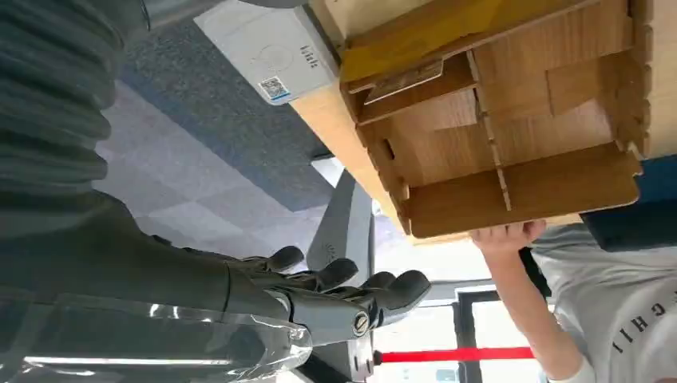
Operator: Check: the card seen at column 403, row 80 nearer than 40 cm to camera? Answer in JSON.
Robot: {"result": true}
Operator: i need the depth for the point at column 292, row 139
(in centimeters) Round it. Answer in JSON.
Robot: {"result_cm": 161}
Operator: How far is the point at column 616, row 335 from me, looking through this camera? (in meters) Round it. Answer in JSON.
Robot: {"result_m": 0.66}
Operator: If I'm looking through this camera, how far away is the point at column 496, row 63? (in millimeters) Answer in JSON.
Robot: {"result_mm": 261}
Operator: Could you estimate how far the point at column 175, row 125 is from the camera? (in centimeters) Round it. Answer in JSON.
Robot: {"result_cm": 157}
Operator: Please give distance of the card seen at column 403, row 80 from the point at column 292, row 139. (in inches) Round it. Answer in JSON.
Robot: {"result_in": 55}
